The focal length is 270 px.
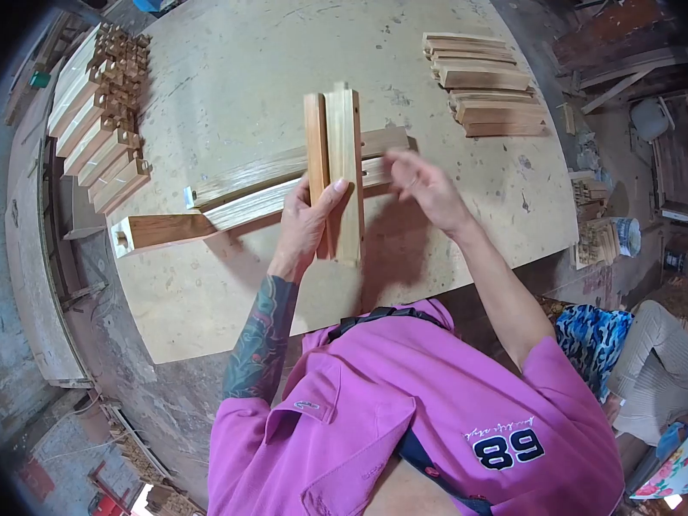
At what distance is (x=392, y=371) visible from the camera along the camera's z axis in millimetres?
281

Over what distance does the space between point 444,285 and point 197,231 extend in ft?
1.658

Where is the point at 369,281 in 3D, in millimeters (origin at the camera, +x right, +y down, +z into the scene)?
(52, 47, 527)

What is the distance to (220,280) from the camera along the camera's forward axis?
53.9 centimetres

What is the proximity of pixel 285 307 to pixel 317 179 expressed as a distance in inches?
6.47

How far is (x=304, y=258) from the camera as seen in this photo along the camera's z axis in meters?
0.323

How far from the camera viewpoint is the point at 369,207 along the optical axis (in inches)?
20.00

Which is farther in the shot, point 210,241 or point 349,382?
point 210,241

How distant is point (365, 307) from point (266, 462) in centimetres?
37.3

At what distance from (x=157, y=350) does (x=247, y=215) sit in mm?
497

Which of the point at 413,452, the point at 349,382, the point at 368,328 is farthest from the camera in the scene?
the point at 368,328

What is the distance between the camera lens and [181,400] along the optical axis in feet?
5.772

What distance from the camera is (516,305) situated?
290 mm

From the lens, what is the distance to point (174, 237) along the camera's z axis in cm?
35.7

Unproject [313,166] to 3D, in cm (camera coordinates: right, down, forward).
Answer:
(-3.8, -11.1, 30.4)

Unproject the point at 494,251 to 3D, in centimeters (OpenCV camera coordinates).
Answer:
(19.2, -1.0, 30.0)

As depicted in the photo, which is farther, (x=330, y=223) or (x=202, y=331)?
(x=202, y=331)

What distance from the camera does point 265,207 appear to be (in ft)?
1.550

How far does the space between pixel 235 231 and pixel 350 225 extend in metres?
0.306

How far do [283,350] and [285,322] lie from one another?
40 millimetres

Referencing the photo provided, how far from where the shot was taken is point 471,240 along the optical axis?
0.306 metres

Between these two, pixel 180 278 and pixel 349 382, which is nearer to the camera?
pixel 349 382

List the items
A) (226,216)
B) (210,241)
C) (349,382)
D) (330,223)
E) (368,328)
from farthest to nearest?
1. (210,241)
2. (226,216)
3. (368,328)
4. (330,223)
5. (349,382)
